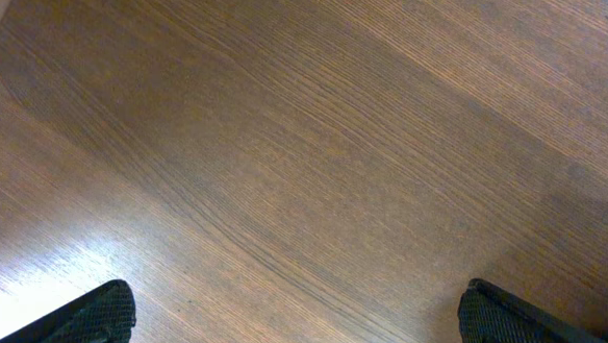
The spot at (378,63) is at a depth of 0.36 meters.
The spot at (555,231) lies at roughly 0.34 meters from the camera.
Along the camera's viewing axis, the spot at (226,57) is 0.37 meters out.
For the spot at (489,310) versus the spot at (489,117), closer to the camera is the spot at (489,310).
